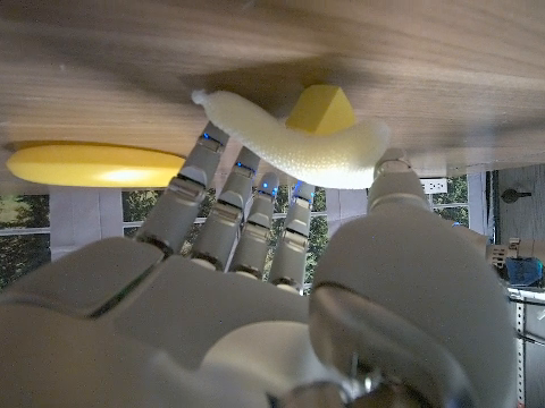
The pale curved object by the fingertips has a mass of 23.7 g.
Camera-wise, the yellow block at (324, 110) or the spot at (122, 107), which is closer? the yellow block at (324, 110)
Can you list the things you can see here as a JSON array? ["robotic hand", "pale banana-shaped object", "yellow block", "long yellow object", "wooden surface", "windows", "greenery outside", "power outlet"]
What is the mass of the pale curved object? The pale curved object has a mass of 23.7 g.
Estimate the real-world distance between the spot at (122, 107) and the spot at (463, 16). approximately 182 mm
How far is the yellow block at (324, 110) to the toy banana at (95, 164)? approximately 204 mm
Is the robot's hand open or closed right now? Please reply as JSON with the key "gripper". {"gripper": "open"}
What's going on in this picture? A grey robotic hand with its fingers extended is at a pale, curved, banana-shaped object by a wooden surface, with a yellow block and a long yellow object nearby.
